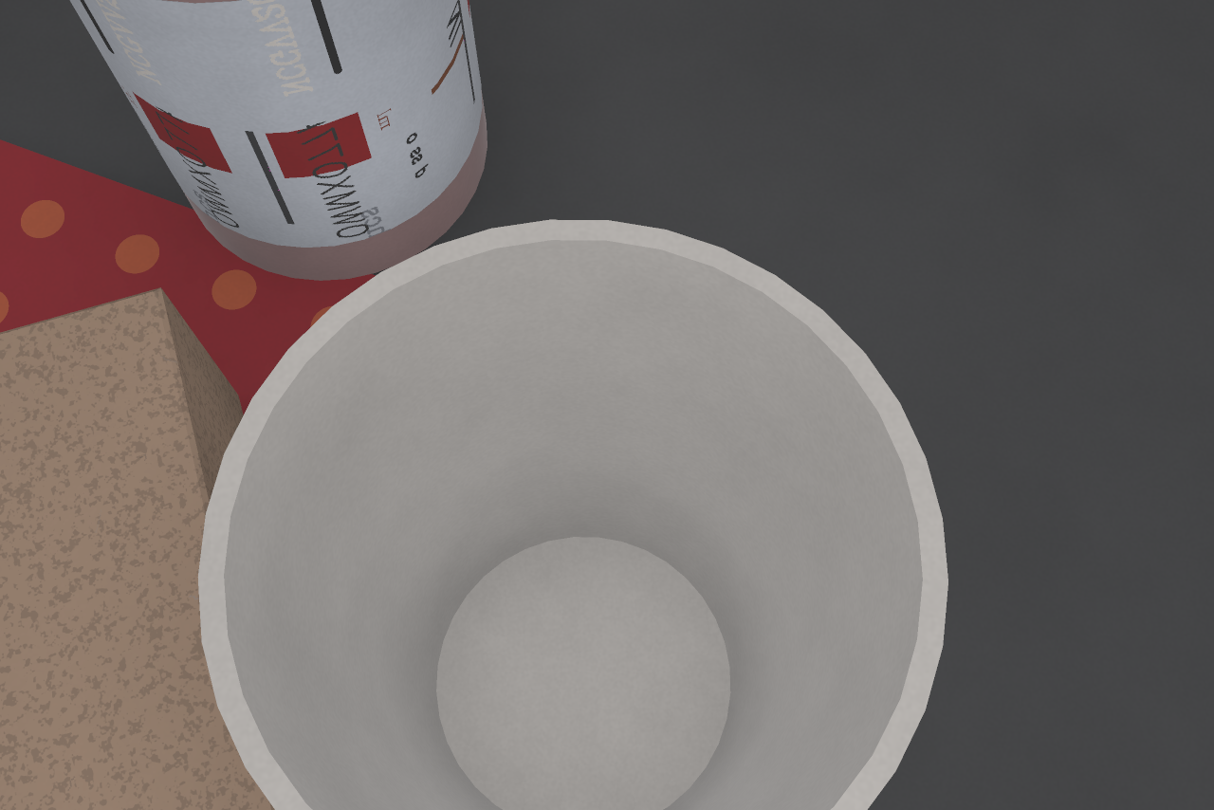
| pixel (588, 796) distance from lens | 23.4cm |
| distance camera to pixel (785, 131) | 29.0cm |
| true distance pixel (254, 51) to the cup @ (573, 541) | 10.8cm |
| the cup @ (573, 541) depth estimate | 25.1cm |
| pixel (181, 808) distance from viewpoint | 18.5cm |
